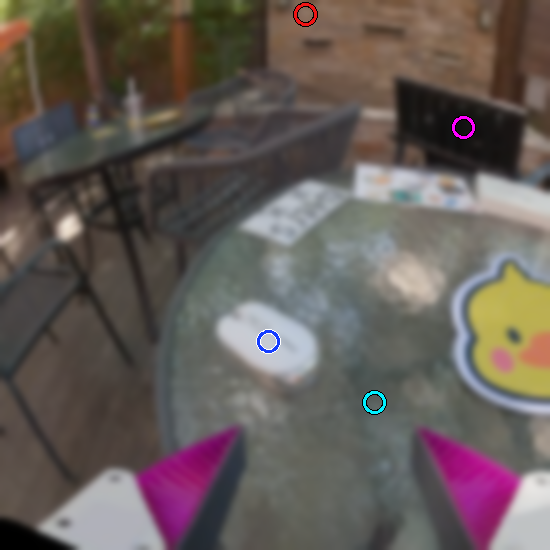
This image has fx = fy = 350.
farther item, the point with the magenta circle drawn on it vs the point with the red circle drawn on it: the point with the red circle drawn on it
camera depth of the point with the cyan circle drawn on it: 26.0 centimeters
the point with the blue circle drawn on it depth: 28.9 centimeters
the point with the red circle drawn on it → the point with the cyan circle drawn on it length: 415.0 centimeters
